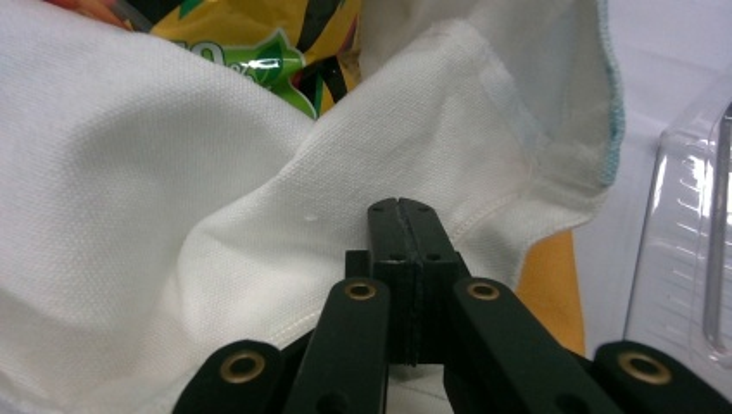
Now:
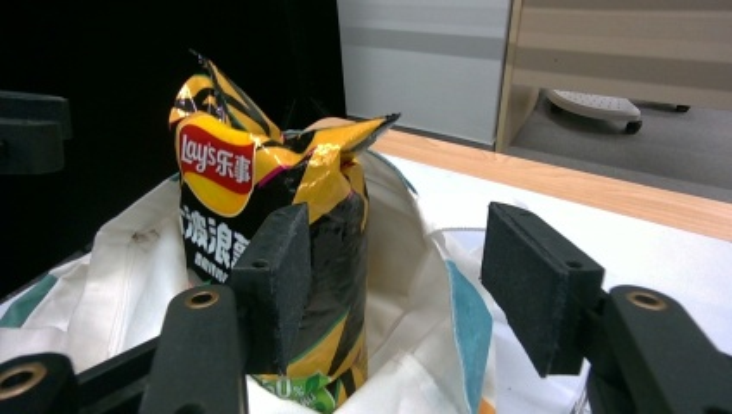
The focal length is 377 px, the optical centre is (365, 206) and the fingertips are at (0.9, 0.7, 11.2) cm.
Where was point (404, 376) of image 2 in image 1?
[455, 56]
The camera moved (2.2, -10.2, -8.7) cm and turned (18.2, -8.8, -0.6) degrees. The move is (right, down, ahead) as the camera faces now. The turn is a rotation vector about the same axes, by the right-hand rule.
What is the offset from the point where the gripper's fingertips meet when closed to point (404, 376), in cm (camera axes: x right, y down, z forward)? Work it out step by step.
In image 1: (455, 56)
Lens distortion: small
Without the rotation = (455, 56) rotated by (-18.2, 8.8, 0.6) degrees = (511, 180)
Shift in y = 180 - 376 = -196 px
Pixels from centre = 180 - 206 = -26 px
Depth = (focal length * move down - pixels from centre * move ahead) / shift = (377 * (-10.2) - (-26) * (-8.7)) / (-196) = (-3845.4 - 226.2) / (-196) = -4071.6 / (-196) = 20.8 cm
Right of the camera = (x - centre x) * depth / focal length = (404 - 365) * 20.8 / 377 = 2.2 cm
Down from the camera = (y - centre y) * depth / focal length = (376 - 206) * 20.8 / 377 = 9.4 cm
From the fingertips = (right, down, depth) - fingertips = (2.2, 9.4, 20.8) - (0.9, 0.7, 11.2) = (1.3, 8.7, 9.6) cm
Would closing now pinch that exact spot? no
